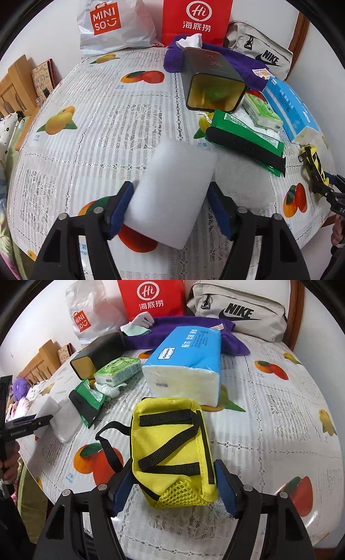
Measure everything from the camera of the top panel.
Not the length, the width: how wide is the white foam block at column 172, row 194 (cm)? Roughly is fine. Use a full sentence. The white foam block at column 172, row 194 has a width of 5 cm.
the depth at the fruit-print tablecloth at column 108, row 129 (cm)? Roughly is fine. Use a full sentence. The z-distance from the camera to the fruit-print tablecloth at column 108, row 129 is 15 cm.
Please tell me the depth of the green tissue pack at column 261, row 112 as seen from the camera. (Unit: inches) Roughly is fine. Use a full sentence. From the viewpoint of this photo, the green tissue pack at column 261, row 112 is 6 in away.
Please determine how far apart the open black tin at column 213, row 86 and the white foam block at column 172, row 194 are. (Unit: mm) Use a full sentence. The vector from the open black tin at column 213, row 86 to the white foam block at column 172, row 194 has a length of 137 mm.
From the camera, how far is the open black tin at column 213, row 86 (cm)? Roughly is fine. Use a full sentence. Measured from the camera, the open black tin at column 213, row 86 is 15 cm away.
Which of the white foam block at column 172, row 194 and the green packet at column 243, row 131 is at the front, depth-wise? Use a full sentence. When the white foam block at column 172, row 194 and the green packet at column 243, row 131 are compared by distance to the camera, the closer is the white foam block.
